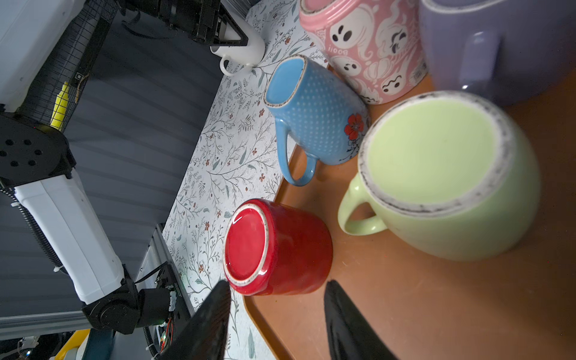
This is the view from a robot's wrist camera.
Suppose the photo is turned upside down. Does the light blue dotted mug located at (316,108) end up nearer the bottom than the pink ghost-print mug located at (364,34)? no
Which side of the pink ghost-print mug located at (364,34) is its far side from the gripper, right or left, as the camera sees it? right
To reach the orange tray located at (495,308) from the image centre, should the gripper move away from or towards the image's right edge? towards
